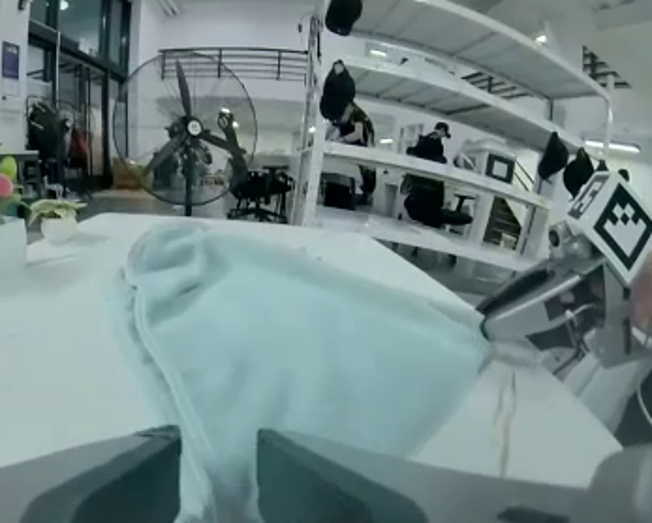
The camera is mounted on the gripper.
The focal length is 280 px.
1. please estimate depth for point [6, 74]
Tell me briefly.
I'd estimate 1.55 m.
2. Looking at this photo, what's the depth of point [269, 81]? Tell me briefly.
6.43 m from the camera.
3. depth of point [38, 140]
Tell me briefly.
Close to 2.22 m.
4. For this image, determine the depth of point [0, 379]. Tell me briefly.
Somewhere near 0.09 m.
5. Compute the depth of point [230, 119] in camera coordinates. Tell me briefly.
Roughly 1.42 m.
